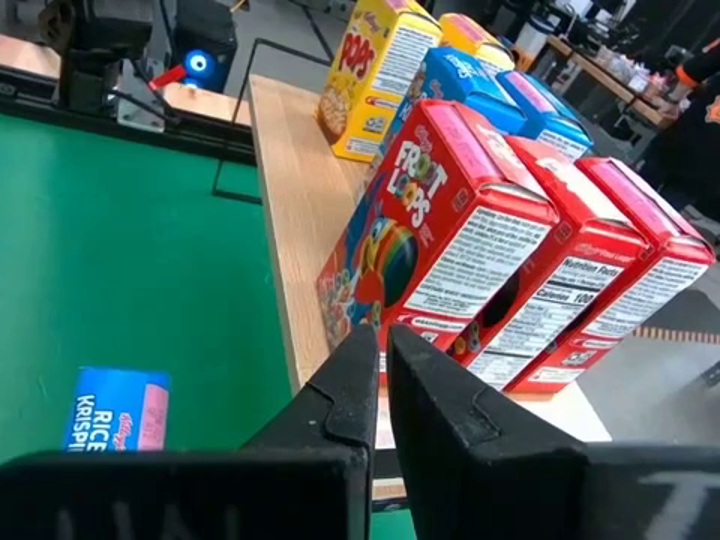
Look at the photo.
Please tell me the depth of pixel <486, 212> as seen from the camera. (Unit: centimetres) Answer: 17.4
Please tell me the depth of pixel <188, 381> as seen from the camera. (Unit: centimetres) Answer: 36.8
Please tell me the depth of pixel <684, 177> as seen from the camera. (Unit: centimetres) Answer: 262.9
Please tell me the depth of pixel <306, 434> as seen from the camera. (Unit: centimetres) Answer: 6.2
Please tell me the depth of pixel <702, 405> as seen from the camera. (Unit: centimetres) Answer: 221.1
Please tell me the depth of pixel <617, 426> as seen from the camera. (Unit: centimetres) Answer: 184.6
